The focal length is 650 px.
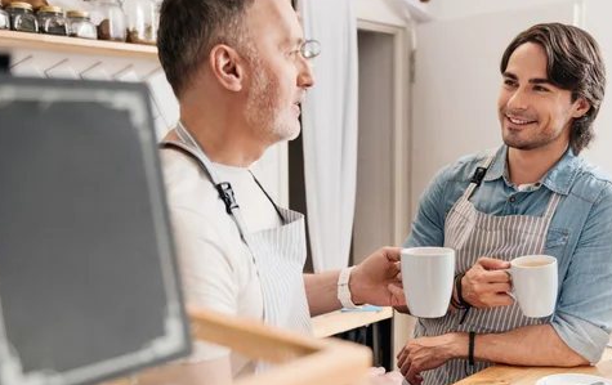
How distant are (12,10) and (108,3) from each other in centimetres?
39

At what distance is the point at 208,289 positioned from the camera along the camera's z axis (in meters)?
0.78

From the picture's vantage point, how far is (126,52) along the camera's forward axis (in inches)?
93.7

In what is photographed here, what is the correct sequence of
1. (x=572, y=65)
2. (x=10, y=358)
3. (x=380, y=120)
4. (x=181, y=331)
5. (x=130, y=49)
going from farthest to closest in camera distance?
(x=380, y=120)
(x=130, y=49)
(x=572, y=65)
(x=181, y=331)
(x=10, y=358)

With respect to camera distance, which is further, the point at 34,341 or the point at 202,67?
the point at 202,67

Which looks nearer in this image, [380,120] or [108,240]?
[108,240]

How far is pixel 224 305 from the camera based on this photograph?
799 mm

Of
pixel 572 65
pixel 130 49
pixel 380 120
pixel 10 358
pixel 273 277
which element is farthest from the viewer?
pixel 380 120

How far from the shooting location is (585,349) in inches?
57.5

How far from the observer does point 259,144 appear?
118 centimetres

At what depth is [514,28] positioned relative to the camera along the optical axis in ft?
11.4

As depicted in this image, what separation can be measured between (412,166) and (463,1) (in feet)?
3.38

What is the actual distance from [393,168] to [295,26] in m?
2.95

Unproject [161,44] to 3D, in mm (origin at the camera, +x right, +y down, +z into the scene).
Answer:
(-260, -267, 1176)

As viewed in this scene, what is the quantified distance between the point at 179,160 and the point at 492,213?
1.01 m

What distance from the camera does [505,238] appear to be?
1.67 meters

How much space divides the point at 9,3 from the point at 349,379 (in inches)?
79.6

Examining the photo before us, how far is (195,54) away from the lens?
1.11 m

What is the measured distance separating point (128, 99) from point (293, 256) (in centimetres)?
84

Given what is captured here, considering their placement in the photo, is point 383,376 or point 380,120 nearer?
point 383,376

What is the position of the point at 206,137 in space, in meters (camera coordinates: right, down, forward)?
(-0.17, -0.10, 1.14)

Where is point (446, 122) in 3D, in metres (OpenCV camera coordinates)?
(0.84, -0.42, 3.87)

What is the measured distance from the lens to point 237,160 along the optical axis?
1179 mm
